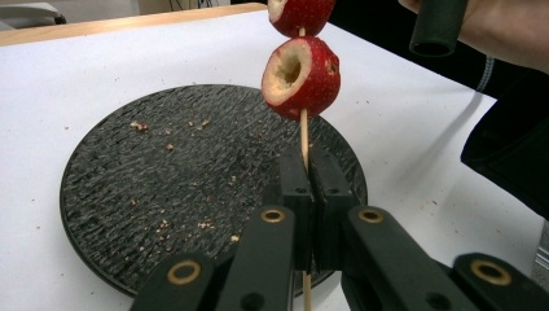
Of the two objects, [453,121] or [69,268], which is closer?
[69,268]

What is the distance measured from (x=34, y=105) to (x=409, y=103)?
410mm

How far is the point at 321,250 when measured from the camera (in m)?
0.08

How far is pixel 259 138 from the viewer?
25.2 centimetres

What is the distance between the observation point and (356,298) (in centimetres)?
6.9

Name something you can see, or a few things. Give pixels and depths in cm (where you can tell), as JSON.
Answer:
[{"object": "stick", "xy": [304, 127]}, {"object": "plate", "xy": [161, 188], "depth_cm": 19.5}]

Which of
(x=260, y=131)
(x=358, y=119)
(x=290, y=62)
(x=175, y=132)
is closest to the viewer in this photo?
(x=290, y=62)

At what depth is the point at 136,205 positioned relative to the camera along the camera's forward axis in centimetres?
17.9

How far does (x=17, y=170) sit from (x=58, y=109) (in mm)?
74

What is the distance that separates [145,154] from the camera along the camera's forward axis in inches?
8.34

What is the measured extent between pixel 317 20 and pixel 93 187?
0.541ft

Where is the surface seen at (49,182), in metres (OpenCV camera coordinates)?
(-0.159, 0.019, 0.197)

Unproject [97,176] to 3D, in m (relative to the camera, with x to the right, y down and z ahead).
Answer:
(-0.117, 0.014, 0.184)

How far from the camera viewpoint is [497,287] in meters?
0.05

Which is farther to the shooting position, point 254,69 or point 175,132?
point 254,69

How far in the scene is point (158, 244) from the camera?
0.532 ft

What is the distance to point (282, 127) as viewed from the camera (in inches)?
10.33

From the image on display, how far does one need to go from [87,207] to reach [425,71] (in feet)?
1.59
